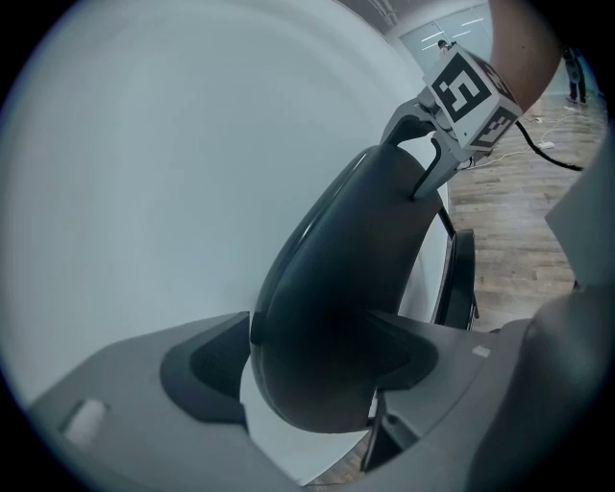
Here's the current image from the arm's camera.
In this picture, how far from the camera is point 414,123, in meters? 0.143 m
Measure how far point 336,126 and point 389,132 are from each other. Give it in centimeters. 8.2 cm
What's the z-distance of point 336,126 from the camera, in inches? 7.3 in
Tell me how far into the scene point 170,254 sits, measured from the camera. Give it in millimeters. 107 mm
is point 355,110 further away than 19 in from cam no
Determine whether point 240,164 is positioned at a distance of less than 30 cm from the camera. yes
